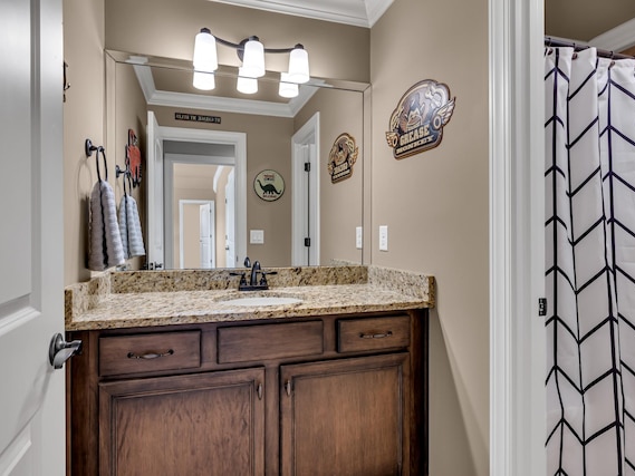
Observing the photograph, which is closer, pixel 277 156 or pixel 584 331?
pixel 584 331

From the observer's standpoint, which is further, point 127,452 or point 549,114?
point 549,114

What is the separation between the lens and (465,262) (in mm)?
1388

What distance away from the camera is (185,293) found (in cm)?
173

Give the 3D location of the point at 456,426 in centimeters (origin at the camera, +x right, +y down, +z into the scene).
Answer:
(54, 74, 144)

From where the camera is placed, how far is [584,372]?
1.46 meters

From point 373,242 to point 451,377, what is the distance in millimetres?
810

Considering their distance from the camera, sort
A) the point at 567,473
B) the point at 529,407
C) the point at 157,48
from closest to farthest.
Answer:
the point at 529,407
the point at 567,473
the point at 157,48

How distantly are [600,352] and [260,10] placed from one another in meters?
2.21

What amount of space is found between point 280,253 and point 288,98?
86 centimetres

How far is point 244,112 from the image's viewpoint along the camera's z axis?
1.96 metres

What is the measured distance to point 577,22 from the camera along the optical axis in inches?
78.8

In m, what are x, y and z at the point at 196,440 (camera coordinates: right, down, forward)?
(-0.44, 0.74, 1.29)

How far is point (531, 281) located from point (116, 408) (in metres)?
1.45

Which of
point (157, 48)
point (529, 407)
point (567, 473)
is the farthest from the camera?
point (157, 48)

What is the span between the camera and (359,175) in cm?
210

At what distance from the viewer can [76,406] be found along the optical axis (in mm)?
1165

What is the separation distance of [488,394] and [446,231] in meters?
0.61

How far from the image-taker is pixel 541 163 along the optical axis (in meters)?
1.22

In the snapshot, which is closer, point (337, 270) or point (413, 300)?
point (413, 300)

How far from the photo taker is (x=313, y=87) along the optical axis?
2.00 metres

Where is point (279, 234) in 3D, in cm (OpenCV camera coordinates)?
(-22, -2, 202)

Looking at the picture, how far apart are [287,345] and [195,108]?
4.27ft
